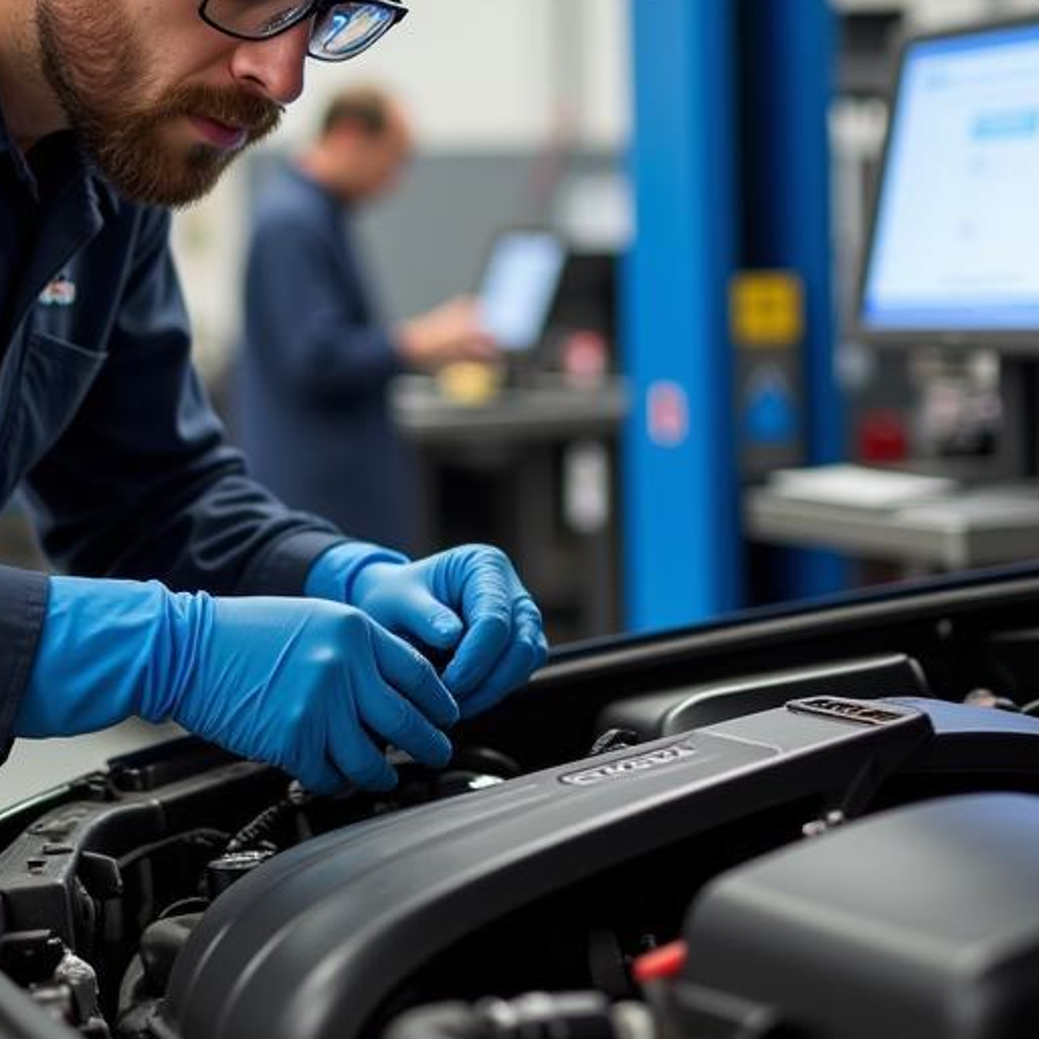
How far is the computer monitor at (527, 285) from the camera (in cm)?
749.4
